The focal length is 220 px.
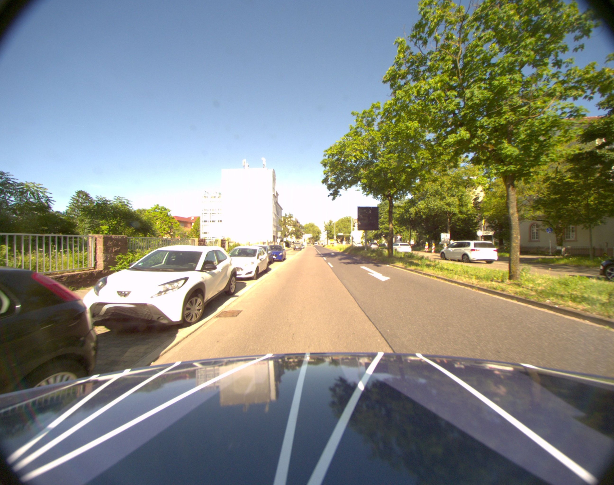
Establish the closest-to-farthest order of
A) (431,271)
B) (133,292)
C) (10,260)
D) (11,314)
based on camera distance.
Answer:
1. (11,314)
2. (133,292)
3. (10,260)
4. (431,271)

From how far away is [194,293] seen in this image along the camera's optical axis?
4302 millimetres

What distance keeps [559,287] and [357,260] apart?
12.8 meters

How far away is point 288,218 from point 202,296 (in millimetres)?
62527

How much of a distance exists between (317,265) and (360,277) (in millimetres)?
6004

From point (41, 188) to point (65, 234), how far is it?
158 inches

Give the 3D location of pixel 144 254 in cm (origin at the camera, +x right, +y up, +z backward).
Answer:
(-733, -42, -964)

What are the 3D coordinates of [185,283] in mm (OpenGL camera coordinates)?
(-2399, -747, -4220)

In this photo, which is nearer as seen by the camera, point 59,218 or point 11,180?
point 11,180

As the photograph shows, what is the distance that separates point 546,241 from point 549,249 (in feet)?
3.22

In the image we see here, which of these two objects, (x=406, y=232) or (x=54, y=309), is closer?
(x=54, y=309)

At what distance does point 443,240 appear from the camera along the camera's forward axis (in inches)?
1292

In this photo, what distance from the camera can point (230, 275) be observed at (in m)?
6.50

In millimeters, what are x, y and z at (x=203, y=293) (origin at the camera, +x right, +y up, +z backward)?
(-2288, -1051, -4690)

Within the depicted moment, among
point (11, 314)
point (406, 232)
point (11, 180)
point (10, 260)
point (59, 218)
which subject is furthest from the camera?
point (406, 232)

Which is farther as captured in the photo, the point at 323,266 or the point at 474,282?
the point at 323,266

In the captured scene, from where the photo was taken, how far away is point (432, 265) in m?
12.1

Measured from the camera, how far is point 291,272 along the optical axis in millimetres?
12470

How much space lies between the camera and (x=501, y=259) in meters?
14.2

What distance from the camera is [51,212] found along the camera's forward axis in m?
16.8

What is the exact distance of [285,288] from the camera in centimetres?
818

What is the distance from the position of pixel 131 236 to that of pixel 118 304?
78.6 ft

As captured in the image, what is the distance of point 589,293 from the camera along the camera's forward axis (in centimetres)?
529
